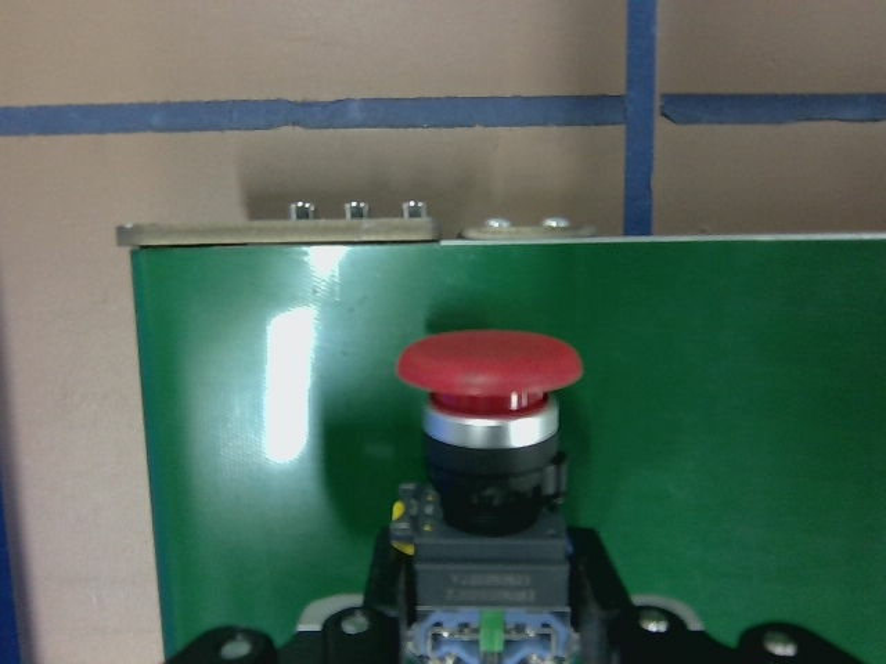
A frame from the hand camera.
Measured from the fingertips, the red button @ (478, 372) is 5.6cm away.
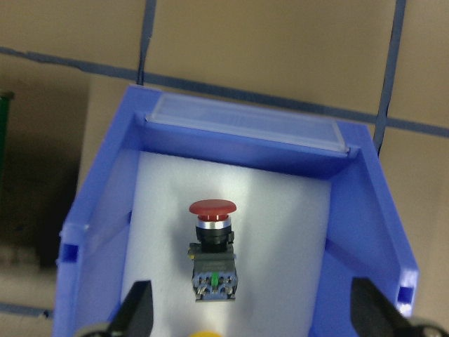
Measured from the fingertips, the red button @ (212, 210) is 9.9cm away.
